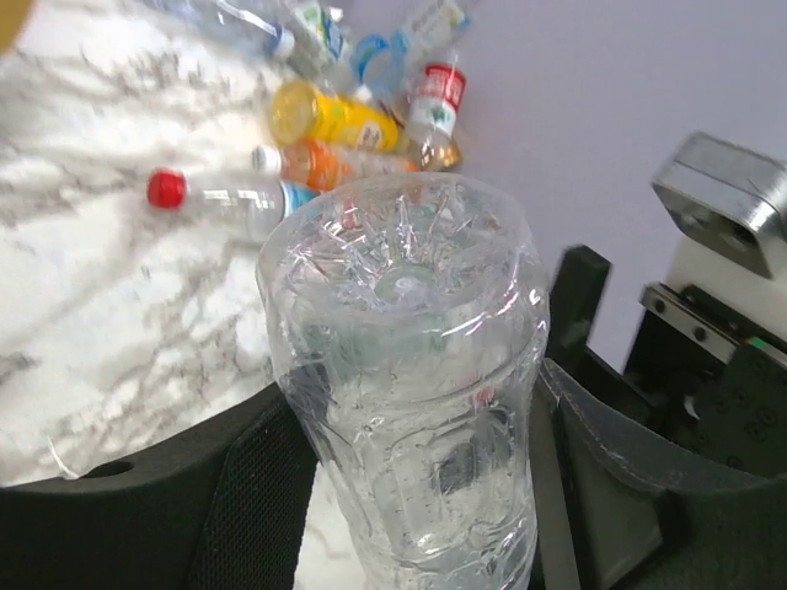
How broad is the label at pixel [439, 92] in inches? Use a full sentence.
Answer:
A grasp on the label at pixel [439, 92] requires a jaw opening of about 2.4 inches.
Which of the red cap at pixel [167, 187] and the white cap at pixel [266, 153] is at the greater distance from the camera? Use a full sentence.
Answer:
In this photo, of the red cap at pixel [167, 187] and the white cap at pixel [266, 153], the more distant one is the white cap.
Measure the label at pixel [439, 92] to the red cap at pixel [167, 187], straight line. (in inches) Use a full sentence.
Answer:
The label at pixel [439, 92] and the red cap at pixel [167, 187] sit about 15.8 inches from each other.
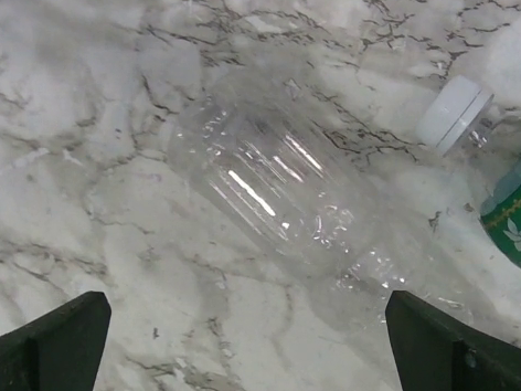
How broad is the white cap in inches? Use a full sentence.
Answer:
A grasp on the white cap requires a jaw opening of about 0.7 inches.
